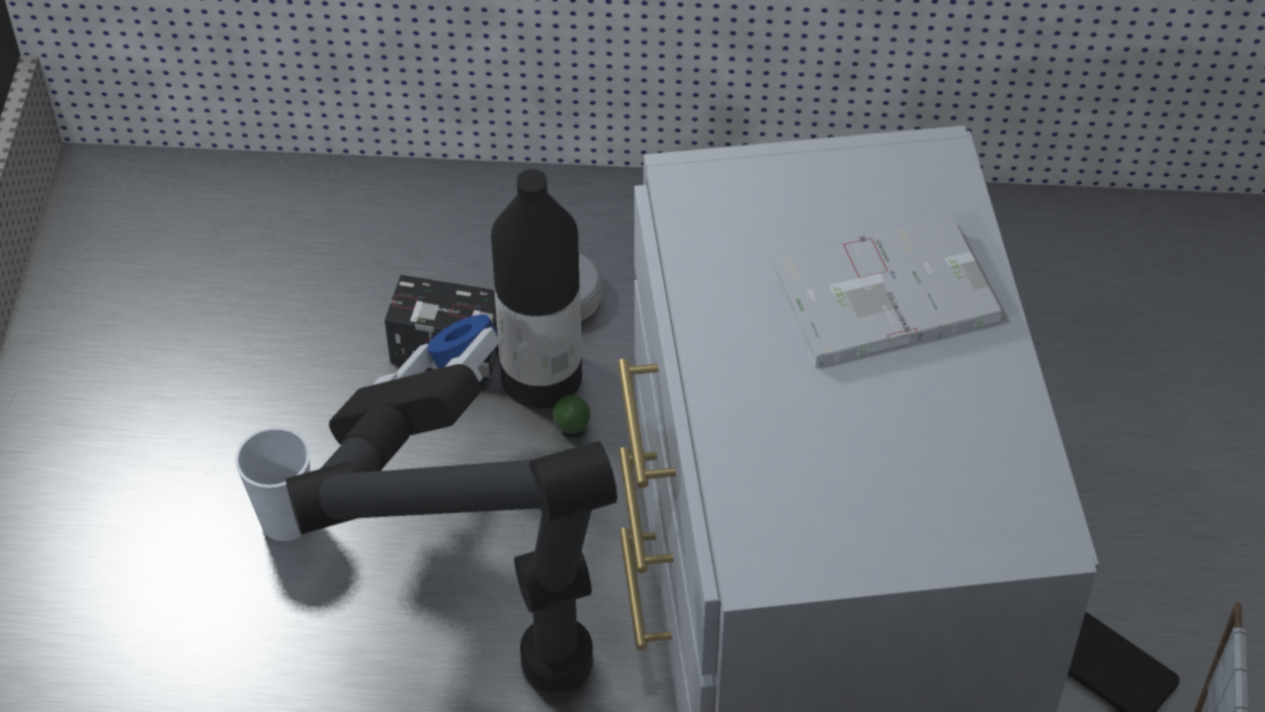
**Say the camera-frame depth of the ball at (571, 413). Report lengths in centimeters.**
242

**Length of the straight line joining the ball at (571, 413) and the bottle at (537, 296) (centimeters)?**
16

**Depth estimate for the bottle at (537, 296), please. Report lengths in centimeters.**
233

